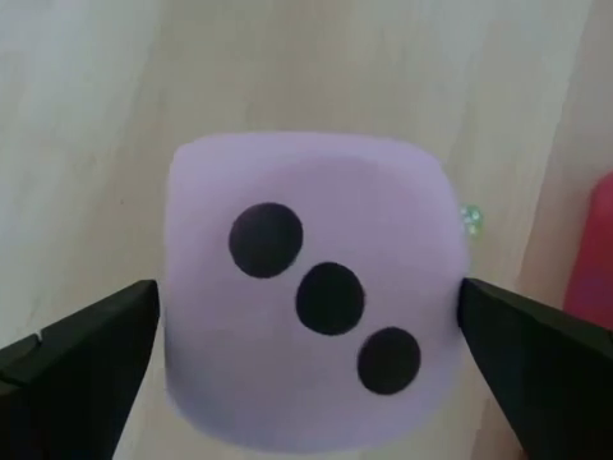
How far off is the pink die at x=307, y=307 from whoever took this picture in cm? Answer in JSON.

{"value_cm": 11.0}

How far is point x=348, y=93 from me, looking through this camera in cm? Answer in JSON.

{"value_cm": 18.4}

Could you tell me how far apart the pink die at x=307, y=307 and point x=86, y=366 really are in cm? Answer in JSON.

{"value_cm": 5.6}

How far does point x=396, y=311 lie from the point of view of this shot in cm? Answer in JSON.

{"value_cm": 11.0}

